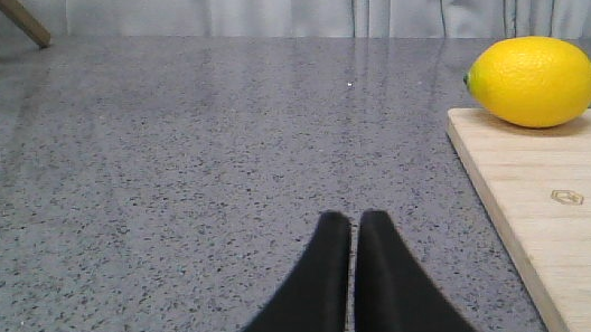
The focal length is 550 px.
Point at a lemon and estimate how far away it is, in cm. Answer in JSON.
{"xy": [534, 81], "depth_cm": 36.6}
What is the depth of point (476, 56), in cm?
65.2
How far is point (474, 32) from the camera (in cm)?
74.7
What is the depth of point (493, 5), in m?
0.729
